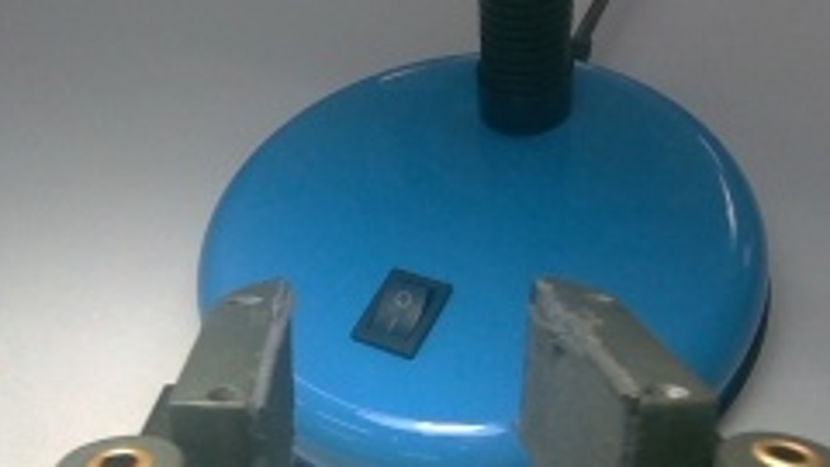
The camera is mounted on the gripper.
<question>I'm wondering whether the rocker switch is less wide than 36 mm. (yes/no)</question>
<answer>Yes.</answer>
